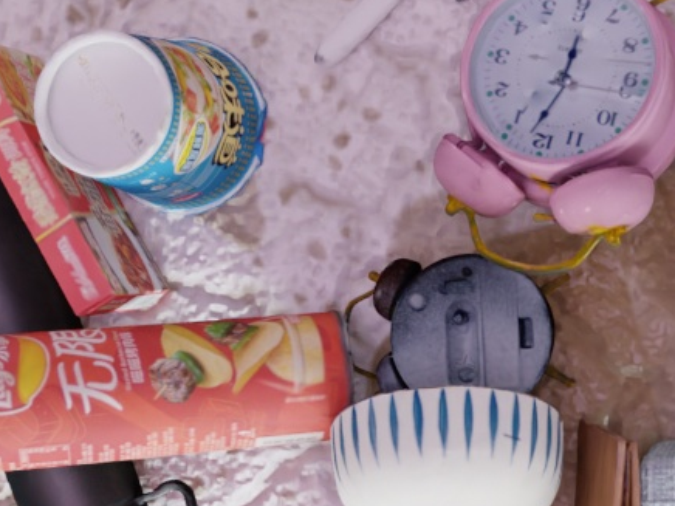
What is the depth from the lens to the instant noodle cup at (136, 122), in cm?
72.7
